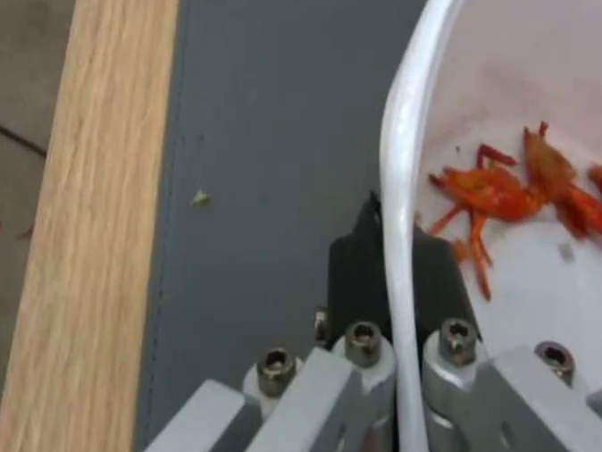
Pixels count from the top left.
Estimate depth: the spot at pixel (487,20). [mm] It's 159 mm away.
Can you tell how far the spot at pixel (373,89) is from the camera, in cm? Estimated at 20.9 cm.
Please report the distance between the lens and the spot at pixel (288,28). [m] Looks like 0.204 m.
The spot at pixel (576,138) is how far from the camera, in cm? It's roughly 19.3 cm from the lens.
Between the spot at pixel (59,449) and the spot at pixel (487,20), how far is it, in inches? Around 7.1 in, point to point.
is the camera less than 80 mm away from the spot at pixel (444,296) No.
